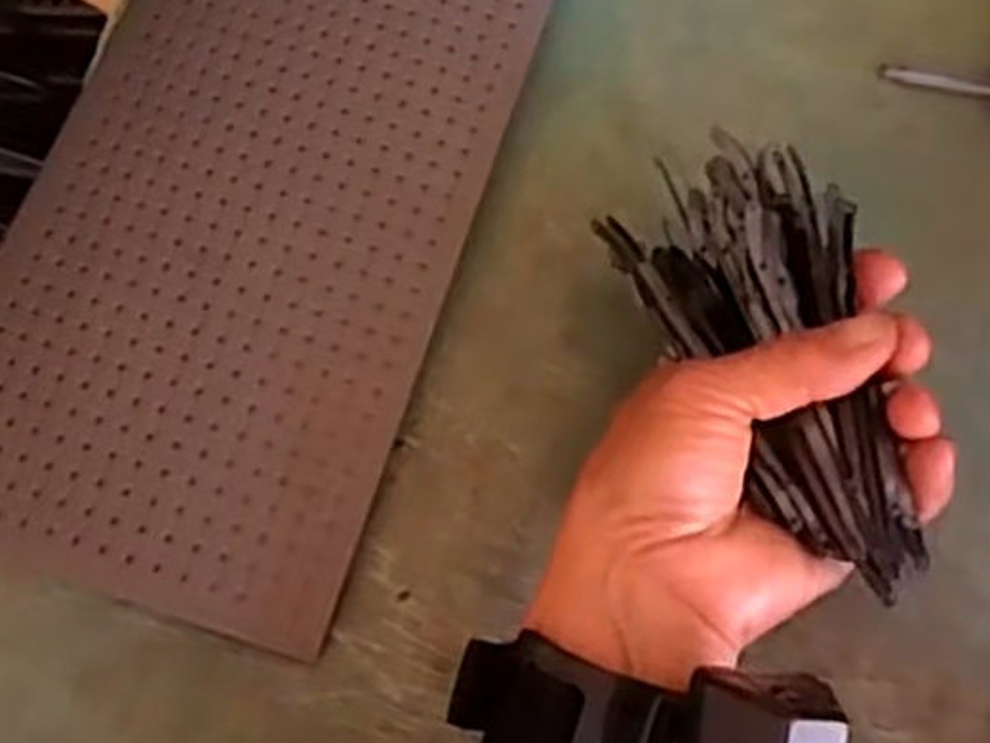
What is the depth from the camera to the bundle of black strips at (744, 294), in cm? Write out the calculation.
Edge pixels: (661, 161), (899, 590)
Physical size across the line of sight ~ 13.8 cm
Size in the image = sqrt((899 - 661)**2 + (590 - 161)**2) = 491 px
Focal length ~ 1270 px
Depth = focal length * physical size / size in the image = 1270 * 13.8 / 491 = 35.7 cm
